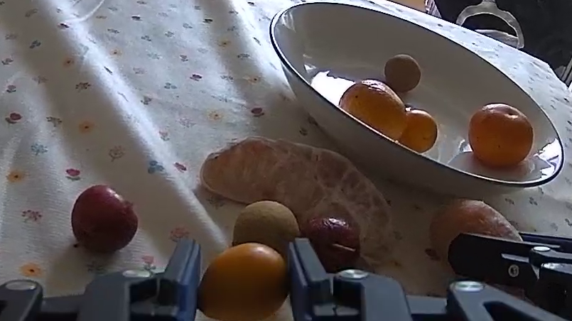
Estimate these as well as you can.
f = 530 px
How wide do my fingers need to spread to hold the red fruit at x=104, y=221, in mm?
25 mm.

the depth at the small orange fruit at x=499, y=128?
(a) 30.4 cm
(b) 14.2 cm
a

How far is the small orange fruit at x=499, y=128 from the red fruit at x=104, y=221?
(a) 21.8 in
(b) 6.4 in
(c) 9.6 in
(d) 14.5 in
c

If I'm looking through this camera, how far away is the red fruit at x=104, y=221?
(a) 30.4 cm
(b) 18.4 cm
b

